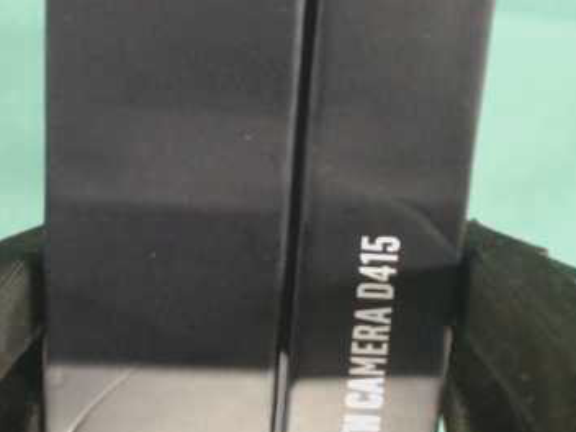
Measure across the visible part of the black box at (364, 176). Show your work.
True size ≈ 1.8 cm
Opposite edges: (305, 172), (467, 183)
Size in pixels = √((467 − 305)² + (183 − 172)²) = 162 px
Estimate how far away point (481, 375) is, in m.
0.13
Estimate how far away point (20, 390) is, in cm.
13.4
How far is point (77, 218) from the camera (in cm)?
12.0
